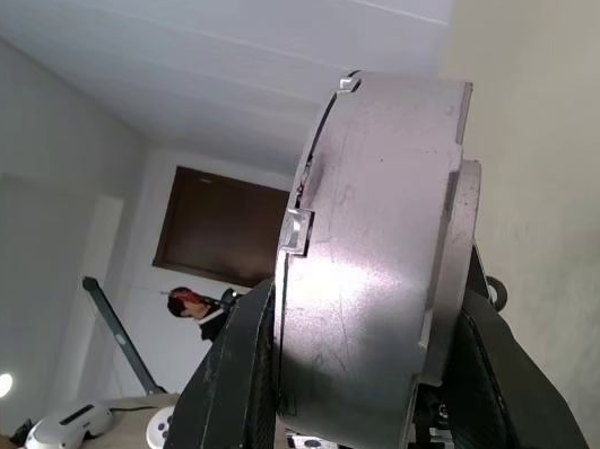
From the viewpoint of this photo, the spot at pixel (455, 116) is 8 cm away.
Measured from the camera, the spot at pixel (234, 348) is 7 cm away.
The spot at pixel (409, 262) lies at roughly 7 cm from the camera.
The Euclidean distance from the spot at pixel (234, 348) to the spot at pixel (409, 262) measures 3 cm.
